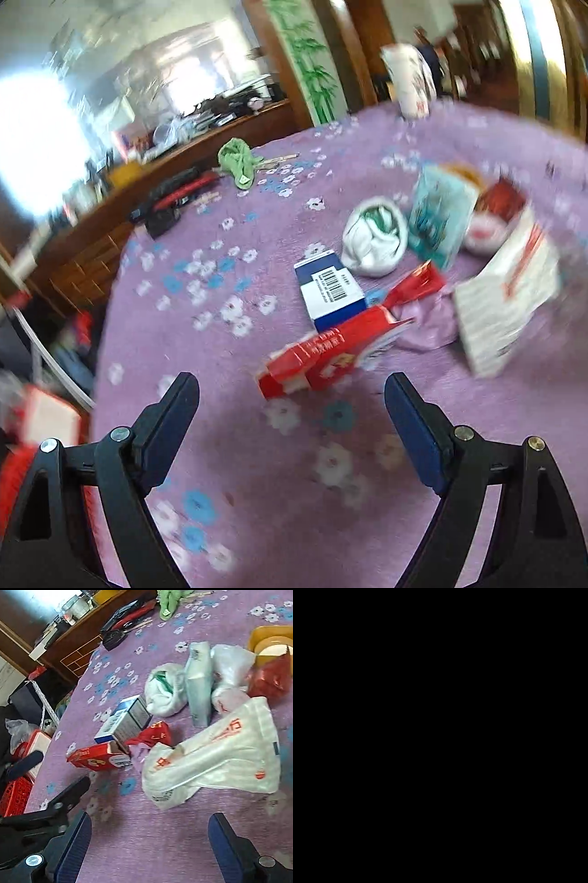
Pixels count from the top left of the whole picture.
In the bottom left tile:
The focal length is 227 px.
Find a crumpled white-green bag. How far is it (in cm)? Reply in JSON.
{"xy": [164, 690], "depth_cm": 25.7}
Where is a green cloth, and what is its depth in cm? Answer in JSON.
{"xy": [168, 595], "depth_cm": 47.4}
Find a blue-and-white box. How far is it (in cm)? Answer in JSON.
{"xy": [124, 721], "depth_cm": 26.3}
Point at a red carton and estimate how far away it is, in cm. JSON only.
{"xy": [98, 758], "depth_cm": 25.0}
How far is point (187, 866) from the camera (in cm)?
17.2
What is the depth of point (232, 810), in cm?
17.5
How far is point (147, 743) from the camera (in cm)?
22.2
